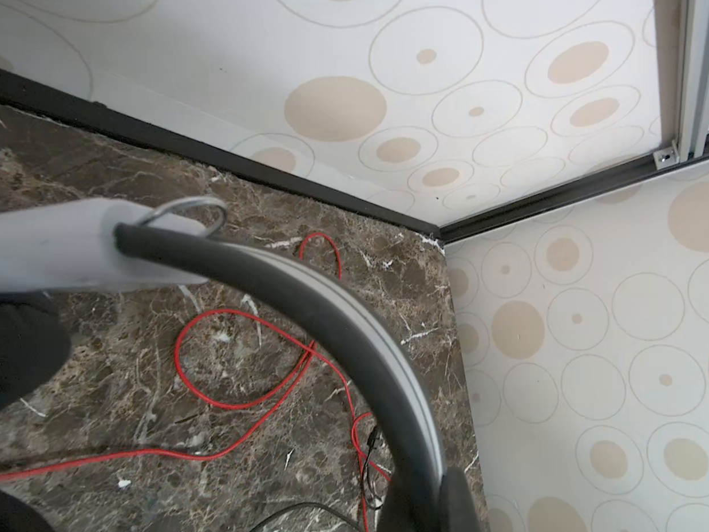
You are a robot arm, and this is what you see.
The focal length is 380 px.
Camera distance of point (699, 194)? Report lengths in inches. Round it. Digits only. 20
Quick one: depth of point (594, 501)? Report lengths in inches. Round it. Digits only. 23
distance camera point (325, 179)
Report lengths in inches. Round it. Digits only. 21
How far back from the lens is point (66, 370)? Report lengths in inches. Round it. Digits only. 11
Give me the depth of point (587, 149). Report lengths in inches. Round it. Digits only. 21
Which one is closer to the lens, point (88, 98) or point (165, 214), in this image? point (165, 214)
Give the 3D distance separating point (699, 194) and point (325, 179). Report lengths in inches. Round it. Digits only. 23
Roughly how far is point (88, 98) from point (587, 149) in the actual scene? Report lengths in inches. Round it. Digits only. 23
